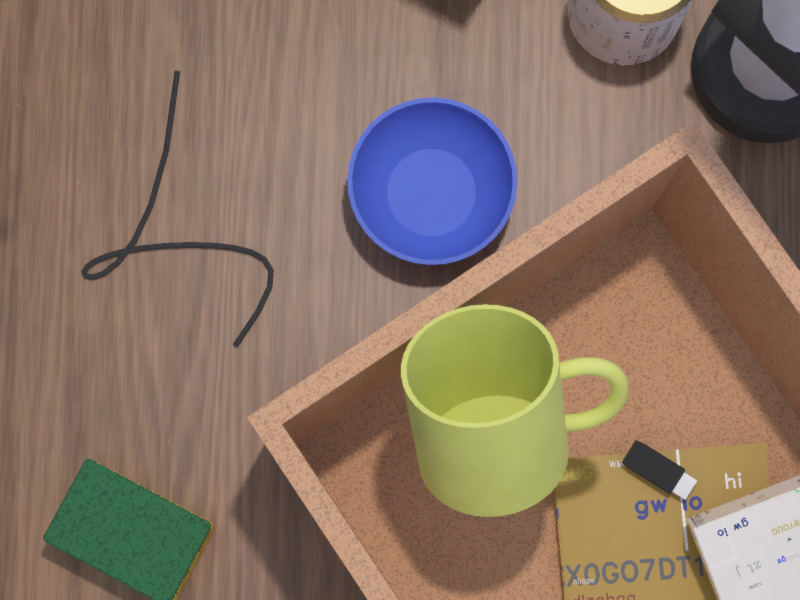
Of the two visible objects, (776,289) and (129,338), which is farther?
(129,338)

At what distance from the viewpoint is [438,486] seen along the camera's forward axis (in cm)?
114.6

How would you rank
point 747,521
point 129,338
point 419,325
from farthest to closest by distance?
1. point 129,338
2. point 747,521
3. point 419,325

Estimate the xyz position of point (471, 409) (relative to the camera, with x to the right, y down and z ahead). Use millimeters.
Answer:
(41, 64, 1193)

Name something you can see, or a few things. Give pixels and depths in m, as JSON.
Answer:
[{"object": "plug", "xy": [658, 470], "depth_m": 1.271}, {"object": "bowl", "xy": [432, 181], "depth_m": 1.321}]

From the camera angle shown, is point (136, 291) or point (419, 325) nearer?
point (419, 325)

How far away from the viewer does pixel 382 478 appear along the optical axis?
1.295 meters

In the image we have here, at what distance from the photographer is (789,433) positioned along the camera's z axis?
129.9 centimetres

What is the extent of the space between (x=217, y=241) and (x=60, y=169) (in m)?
0.112

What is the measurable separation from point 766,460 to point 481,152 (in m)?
0.264

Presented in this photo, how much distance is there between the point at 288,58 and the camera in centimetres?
133.6

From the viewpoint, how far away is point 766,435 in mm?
1299

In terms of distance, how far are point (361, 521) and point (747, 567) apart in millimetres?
241

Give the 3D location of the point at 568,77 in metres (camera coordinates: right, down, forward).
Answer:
(0.109, -0.144, 1.334)

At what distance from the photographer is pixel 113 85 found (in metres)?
1.334

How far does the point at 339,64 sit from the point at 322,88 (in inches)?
0.76

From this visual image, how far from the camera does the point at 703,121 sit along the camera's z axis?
1330mm

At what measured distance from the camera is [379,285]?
131.5 centimetres
